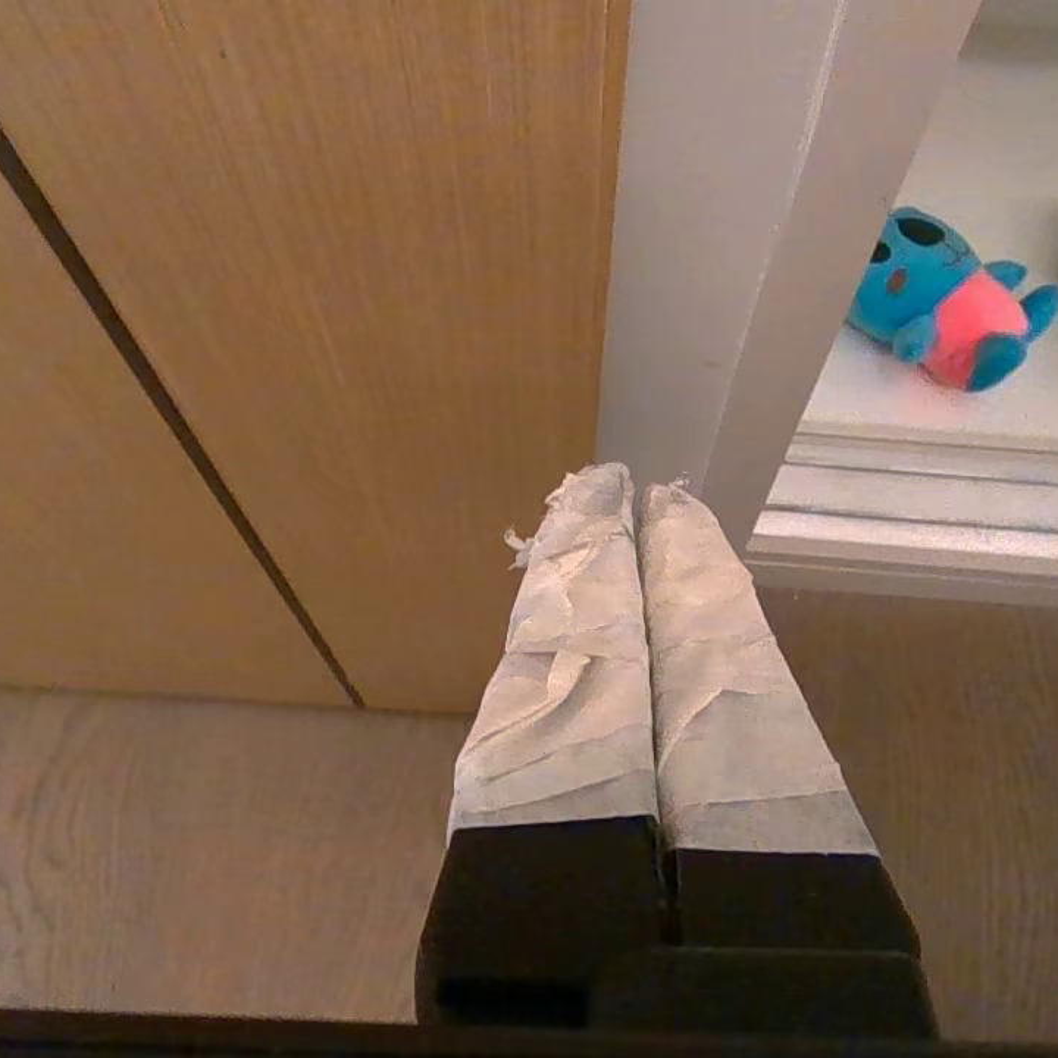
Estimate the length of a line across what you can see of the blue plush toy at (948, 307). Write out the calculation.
Actual size ≈ 8.9 cm
Opposite edges: (919, 363), (976, 258)
Size in pixels = sqrt((976 - 919)^2 + (363 - 258)^2) = 119 px
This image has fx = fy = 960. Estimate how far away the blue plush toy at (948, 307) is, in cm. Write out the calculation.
Distance from the camera = focal length * actual size / size in pixels = 960 * 8.9 / 119 = 71.8 cm
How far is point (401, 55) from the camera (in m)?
0.203
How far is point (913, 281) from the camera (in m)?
0.685
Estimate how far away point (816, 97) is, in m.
0.337
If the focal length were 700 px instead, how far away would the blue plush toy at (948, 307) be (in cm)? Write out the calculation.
Distance from the camera = focal length * actual size / size in pixels = 700 * 8.9 / 119 = 52.4 cm
